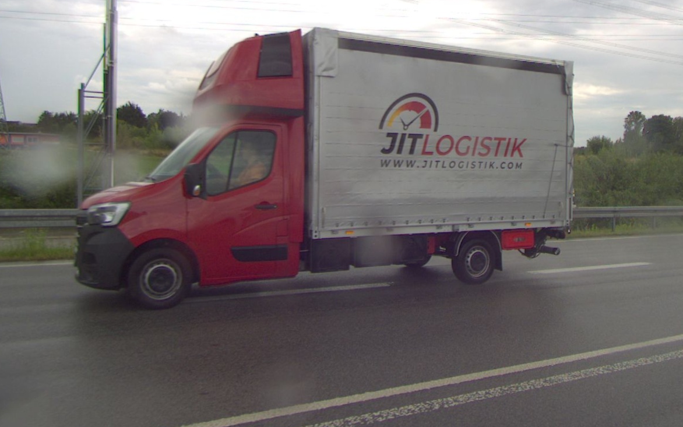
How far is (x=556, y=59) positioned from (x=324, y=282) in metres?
4.74

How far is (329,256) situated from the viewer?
24.1ft

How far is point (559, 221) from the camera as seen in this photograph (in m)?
8.70

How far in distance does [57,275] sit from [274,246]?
3404 millimetres

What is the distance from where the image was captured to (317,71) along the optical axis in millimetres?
8066

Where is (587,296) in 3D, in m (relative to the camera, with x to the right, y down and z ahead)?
(3.16, 1.02, 7.19)

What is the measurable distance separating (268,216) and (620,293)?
15.3 feet

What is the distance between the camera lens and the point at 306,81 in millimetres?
8322

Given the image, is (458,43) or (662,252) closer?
(458,43)

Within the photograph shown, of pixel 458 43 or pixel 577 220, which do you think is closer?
pixel 458 43

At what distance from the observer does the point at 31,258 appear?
383 inches

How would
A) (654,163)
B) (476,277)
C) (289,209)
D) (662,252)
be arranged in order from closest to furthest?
(289,209) → (476,277) → (662,252) → (654,163)

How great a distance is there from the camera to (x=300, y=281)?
7271mm

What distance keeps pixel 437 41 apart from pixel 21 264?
6.98 meters

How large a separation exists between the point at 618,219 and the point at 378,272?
444 cm

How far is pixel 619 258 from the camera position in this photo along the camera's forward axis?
34.8 ft

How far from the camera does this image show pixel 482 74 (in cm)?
793

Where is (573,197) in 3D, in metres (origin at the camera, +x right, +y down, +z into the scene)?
(3.65, -0.24, 8.75)

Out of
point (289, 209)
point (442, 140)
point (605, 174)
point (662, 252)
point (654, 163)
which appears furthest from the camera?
point (654, 163)

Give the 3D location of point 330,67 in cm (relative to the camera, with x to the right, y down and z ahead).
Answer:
(-14, -190, 768)

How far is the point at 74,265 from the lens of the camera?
916 centimetres

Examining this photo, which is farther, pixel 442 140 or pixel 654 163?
pixel 654 163

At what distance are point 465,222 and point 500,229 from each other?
2.32 ft
